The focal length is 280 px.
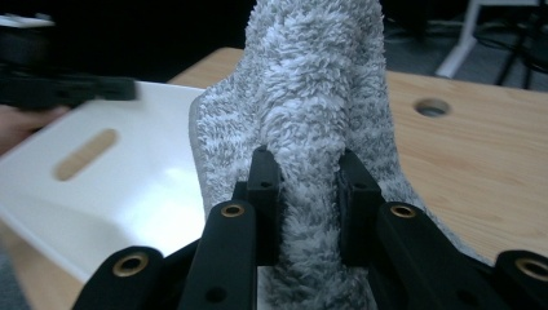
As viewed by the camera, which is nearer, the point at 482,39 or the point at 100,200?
the point at 100,200

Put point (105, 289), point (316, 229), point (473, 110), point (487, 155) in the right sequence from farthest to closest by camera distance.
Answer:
point (473, 110) → point (487, 155) → point (316, 229) → point (105, 289)

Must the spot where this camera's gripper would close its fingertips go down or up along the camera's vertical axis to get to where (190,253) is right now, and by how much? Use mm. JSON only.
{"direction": "down", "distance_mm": 18}

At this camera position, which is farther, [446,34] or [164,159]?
[446,34]

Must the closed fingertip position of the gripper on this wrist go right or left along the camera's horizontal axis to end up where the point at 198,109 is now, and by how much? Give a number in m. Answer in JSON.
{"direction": "left", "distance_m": 0.050}

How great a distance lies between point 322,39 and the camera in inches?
3.88

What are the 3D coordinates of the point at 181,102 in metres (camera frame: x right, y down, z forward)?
(-0.110, -0.062, 0.335)

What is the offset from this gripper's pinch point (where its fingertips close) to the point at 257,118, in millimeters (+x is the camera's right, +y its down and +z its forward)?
(-15, -21, -3)

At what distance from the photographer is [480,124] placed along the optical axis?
1.243ft

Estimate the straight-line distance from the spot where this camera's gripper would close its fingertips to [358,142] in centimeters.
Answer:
3.1

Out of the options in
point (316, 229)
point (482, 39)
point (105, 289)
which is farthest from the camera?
point (482, 39)

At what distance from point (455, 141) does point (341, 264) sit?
0.36 meters

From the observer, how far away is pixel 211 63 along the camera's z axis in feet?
2.33

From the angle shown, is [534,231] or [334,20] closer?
[334,20]

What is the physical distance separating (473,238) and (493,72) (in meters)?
1.55

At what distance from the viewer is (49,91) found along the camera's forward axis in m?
0.29

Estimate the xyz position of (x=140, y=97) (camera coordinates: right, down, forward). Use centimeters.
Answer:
(-16.2, -6.9, 33.9)

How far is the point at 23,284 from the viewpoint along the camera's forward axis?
1.108 feet

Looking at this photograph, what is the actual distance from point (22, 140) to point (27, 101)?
50 mm

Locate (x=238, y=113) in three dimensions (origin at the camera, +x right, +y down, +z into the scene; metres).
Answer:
(-0.017, -0.020, 0.135)

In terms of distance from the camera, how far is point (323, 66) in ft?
0.32

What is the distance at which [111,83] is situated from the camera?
321mm

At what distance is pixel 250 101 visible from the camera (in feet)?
0.41

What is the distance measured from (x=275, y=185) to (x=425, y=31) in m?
1.79

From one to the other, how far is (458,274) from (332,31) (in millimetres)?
82

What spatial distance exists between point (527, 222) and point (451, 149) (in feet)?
0.38

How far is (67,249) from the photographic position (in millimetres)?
313
